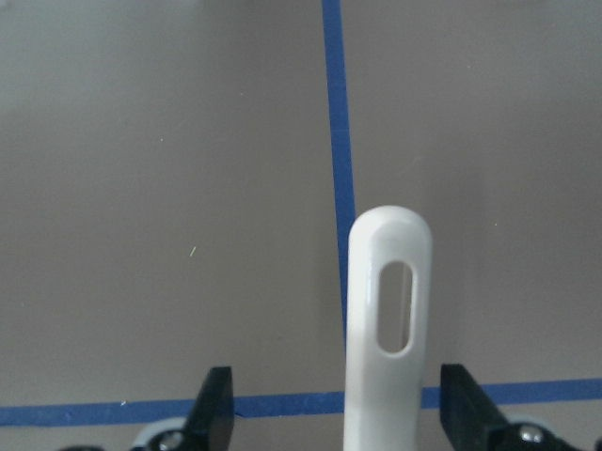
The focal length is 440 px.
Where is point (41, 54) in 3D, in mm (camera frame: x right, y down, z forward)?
(-137, -91, 228)

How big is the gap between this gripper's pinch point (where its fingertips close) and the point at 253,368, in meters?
0.06

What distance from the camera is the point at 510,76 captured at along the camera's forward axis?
0.756ft

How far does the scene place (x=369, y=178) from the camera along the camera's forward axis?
221 mm

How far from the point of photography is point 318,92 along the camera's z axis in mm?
227

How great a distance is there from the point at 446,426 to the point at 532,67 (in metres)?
0.20

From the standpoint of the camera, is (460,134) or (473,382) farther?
(460,134)

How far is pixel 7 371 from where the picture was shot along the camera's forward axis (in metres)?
0.20

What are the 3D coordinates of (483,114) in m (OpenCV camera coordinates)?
(0.094, -0.059, 0.227)

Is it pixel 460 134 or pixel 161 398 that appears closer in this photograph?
pixel 161 398

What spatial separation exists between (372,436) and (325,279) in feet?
0.24

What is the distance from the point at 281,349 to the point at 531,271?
12.9 centimetres

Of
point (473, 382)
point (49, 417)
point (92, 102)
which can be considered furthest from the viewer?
point (92, 102)

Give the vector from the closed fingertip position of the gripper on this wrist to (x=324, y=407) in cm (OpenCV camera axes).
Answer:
(-0.2, 2.6, 4.3)

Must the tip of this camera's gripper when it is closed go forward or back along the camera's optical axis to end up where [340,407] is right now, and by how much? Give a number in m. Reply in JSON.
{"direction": "forward", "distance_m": 0.044}

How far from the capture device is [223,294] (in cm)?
21.1

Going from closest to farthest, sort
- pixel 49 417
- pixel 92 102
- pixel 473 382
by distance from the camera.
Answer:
pixel 473 382 → pixel 49 417 → pixel 92 102

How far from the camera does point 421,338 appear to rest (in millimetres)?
209

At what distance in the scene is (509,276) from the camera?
8.44 inches

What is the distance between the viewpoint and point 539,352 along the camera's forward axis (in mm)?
209

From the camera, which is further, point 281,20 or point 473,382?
point 281,20

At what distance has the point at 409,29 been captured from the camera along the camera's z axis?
0.23m

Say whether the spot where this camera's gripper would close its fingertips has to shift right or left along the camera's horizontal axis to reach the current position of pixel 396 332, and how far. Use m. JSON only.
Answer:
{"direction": "right", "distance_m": 0.033}

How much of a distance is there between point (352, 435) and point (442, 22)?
0.22m

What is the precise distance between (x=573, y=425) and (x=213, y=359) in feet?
0.57

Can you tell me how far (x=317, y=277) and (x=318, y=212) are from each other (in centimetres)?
3.2

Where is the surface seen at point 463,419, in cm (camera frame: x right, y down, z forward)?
(4.3, 5.1, 11.6)
